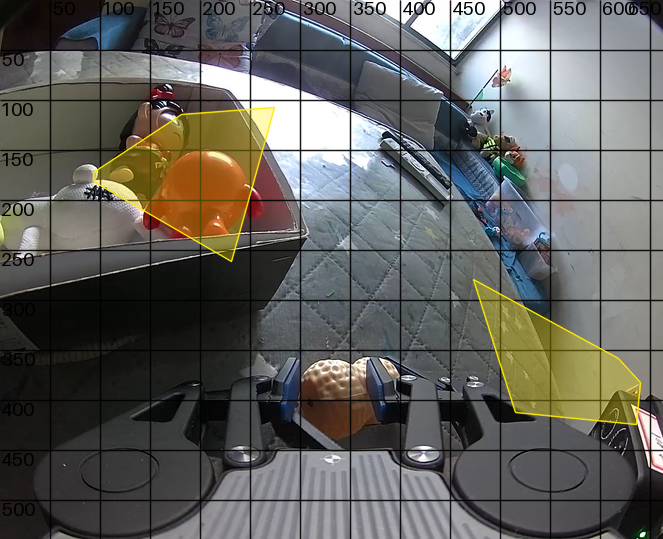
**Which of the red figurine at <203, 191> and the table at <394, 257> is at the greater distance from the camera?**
the table

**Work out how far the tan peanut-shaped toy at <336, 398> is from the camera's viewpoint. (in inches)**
5.5in

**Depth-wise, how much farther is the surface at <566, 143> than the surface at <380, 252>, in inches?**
43.5in

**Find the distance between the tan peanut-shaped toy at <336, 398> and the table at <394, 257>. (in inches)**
7.9in

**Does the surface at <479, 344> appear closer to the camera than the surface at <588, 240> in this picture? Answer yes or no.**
yes

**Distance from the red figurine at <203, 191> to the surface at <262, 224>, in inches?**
1.8in

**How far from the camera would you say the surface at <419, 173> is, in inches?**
18.7in

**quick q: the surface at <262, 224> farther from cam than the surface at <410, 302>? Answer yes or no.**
no

